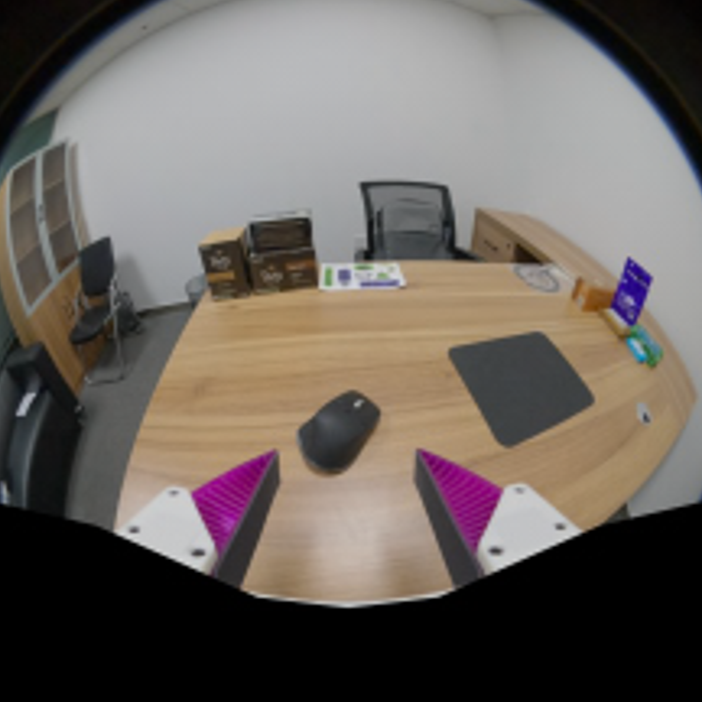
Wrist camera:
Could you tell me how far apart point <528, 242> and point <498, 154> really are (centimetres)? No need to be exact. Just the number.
98
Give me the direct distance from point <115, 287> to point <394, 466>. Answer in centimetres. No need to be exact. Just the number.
202
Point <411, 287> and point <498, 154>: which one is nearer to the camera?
point <411, 287>
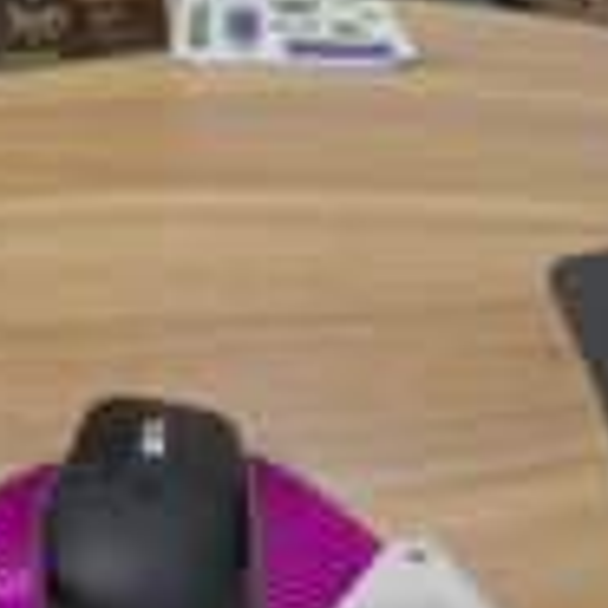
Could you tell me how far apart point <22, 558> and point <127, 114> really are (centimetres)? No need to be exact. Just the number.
33
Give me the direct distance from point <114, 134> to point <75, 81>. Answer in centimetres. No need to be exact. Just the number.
8
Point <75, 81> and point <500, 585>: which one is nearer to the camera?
point <500, 585>
